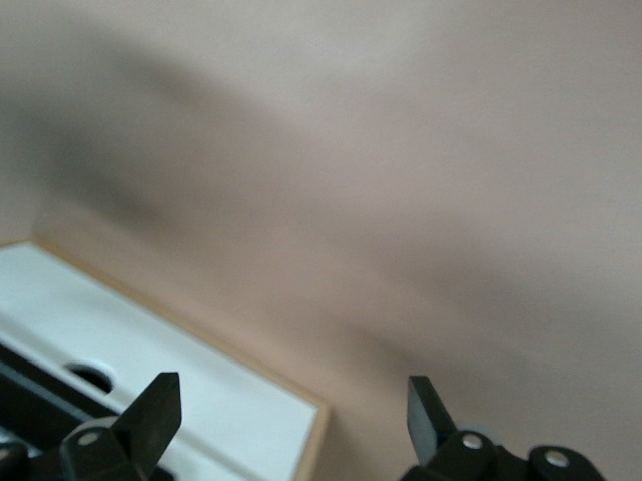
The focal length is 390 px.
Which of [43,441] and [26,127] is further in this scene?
[26,127]

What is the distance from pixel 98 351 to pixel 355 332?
211 mm

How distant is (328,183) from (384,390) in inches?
7.42

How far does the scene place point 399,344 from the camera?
0.33 m

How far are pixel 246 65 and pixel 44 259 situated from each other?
0.28m

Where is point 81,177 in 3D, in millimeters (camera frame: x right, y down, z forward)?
(-226, -60, 366)

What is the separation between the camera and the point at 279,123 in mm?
312

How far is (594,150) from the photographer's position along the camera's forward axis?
26.7cm

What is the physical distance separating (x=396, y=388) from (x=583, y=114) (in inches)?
10.09

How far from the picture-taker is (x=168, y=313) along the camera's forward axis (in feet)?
1.25

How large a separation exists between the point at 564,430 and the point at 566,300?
0.371 feet

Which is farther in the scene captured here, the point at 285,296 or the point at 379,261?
the point at 285,296

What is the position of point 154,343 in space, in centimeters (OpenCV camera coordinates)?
(-14.8, 9.2, 34.4)

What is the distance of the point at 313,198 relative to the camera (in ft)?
1.05

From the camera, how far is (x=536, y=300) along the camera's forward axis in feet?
0.98

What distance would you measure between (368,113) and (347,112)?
16mm

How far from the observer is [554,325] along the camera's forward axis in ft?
0.98

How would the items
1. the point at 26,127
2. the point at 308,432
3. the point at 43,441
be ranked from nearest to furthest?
1. the point at 43,441
2. the point at 308,432
3. the point at 26,127

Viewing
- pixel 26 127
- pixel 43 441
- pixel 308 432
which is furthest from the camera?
pixel 26 127

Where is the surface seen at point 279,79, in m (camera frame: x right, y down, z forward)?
(-0.032, -0.126, 0.304)

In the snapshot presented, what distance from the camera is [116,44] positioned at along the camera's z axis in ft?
1.07

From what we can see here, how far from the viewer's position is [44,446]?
246 mm

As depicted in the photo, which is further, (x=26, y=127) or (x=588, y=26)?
(x=26, y=127)
